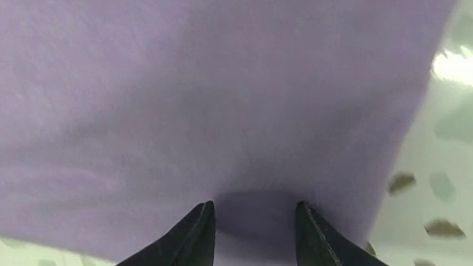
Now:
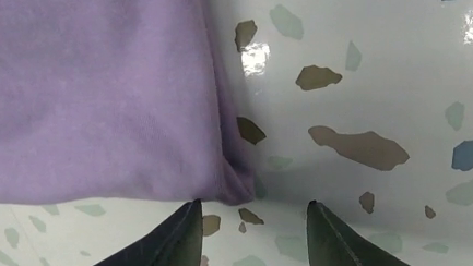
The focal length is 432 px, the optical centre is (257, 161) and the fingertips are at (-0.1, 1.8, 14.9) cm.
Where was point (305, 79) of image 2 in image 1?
[433, 227]
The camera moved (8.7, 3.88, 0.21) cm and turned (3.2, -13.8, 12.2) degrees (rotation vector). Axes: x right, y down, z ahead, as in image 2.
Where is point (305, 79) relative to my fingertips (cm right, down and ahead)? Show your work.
Match in image 1: (433, 227)
Lens distortion: small
With the camera's turn undone = (433, 227) rotated by (-3.2, 13.8, -12.2) degrees = (587, 206)
Disparity in x = 587 - 305 = 282 px
Pixels from centre = 587 - 257 = 330 px
Depth = (focal length * move right - pixels from centre * move ahead) / disparity = (432 * 8.7 - 330 * 0.21) / 282 = (3758.4 - 69.3) / 282 = 3689.1 / 282 = 13.1 cm
Right of the camera = (x - centre x) * depth / focal length = (305 - 257) * 13.1 / 432 = 1.5 cm
Down from the camera = (y - centre y) * depth / focal length = (79 - 161) * 13.1 / 432 = -2.5 cm
Offset = (right, down, depth) - fingertips = (1.5, -2.5, 13.1) - (-0.1, 1.8, 14.9) = (1.6, -4.3, -1.8) cm
Between the fingers? no
